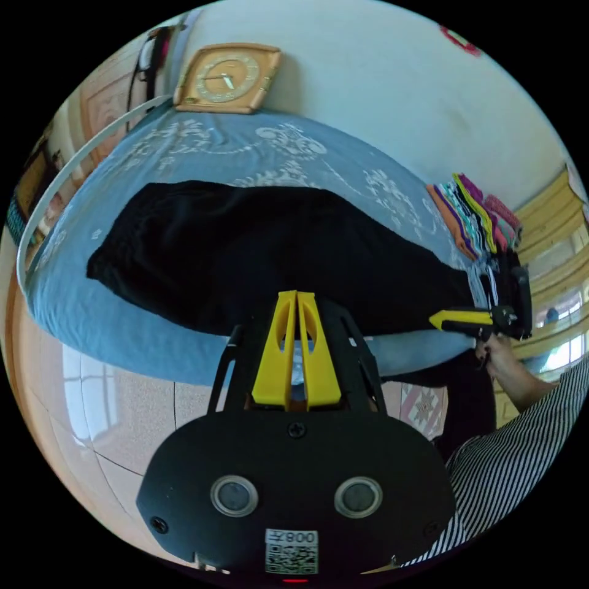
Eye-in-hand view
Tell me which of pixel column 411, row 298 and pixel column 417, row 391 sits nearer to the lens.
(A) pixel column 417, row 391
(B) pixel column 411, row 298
B
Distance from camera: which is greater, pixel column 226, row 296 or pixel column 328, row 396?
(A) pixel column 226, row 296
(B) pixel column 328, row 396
A
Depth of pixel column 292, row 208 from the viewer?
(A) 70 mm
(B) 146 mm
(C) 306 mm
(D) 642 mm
C
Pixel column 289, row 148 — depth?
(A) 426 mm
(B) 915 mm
A
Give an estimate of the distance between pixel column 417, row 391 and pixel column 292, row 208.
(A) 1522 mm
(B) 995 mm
A
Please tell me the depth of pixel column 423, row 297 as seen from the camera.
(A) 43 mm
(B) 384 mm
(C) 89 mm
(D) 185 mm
B
